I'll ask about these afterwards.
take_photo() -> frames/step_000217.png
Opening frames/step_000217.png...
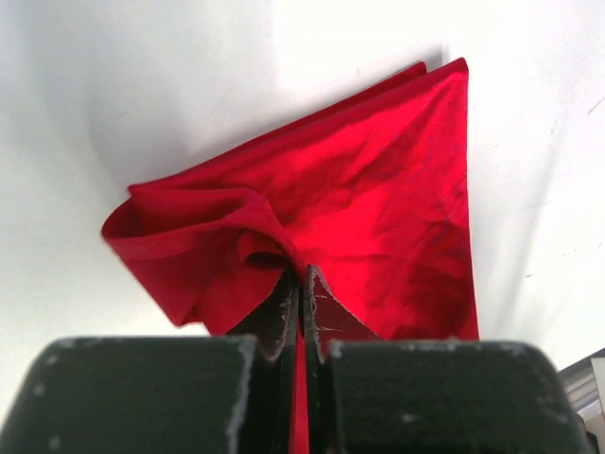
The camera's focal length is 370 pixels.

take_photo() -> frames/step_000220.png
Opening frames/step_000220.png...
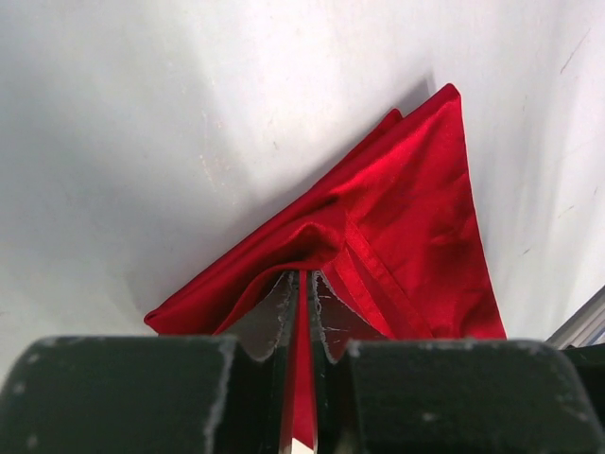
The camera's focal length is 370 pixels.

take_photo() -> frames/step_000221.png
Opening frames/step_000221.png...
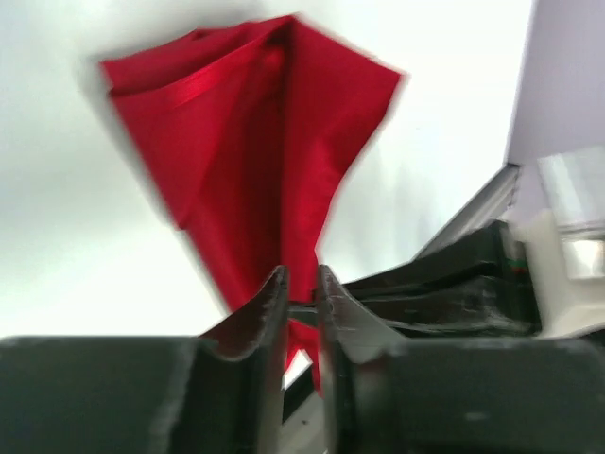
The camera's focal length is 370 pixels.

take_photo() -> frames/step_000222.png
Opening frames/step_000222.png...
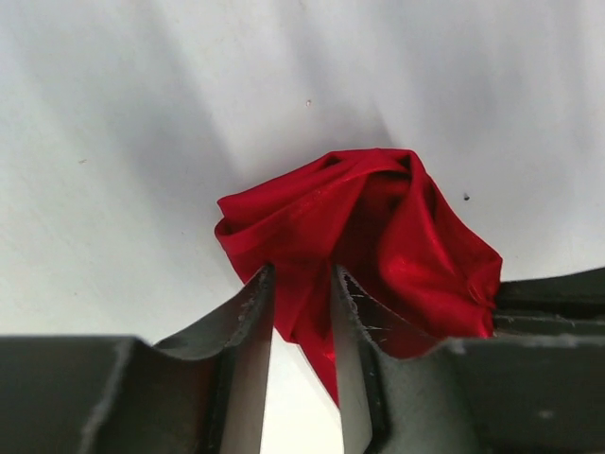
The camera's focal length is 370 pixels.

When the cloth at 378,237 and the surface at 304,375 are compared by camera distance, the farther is the surface at 304,375.
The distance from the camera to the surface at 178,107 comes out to 13.9 cm.
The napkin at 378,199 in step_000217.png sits 20.1 cm from the camera.
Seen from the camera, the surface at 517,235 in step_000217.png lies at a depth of 27.8 cm.
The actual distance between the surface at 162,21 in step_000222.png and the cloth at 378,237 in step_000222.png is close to 11.0 cm.
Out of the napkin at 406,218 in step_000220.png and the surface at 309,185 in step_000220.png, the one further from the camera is the napkin at 406,218 in step_000220.png.
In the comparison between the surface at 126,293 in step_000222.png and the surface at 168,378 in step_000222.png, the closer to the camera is the surface at 168,378 in step_000222.png.
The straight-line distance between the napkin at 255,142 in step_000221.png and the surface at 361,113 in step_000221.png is 6.1 cm.
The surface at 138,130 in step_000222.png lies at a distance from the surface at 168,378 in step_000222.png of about 11.7 cm.
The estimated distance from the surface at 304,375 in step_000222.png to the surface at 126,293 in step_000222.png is 9.5 cm.
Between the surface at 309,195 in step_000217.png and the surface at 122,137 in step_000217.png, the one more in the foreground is the surface at 122,137 in step_000217.png.
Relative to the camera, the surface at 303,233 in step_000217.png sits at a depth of 18.9 cm.
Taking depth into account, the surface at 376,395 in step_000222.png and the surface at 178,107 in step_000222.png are 12.2 cm apart.
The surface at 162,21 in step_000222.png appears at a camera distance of 13.0 cm.
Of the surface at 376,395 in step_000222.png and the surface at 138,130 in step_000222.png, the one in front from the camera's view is the surface at 376,395 in step_000222.png.
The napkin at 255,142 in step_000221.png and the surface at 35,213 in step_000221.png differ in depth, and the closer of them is the surface at 35,213 in step_000221.png.
